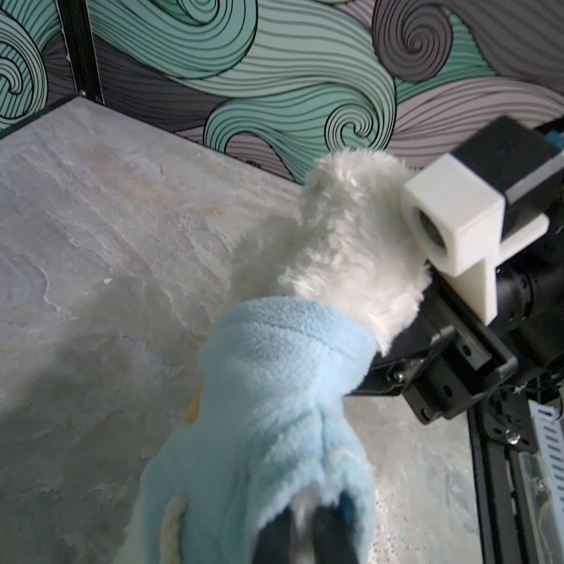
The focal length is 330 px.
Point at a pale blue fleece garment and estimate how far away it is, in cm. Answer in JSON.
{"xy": [271, 439], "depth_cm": 8.4}
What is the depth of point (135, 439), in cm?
29.4
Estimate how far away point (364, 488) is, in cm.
8.0
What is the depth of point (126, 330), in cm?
35.1
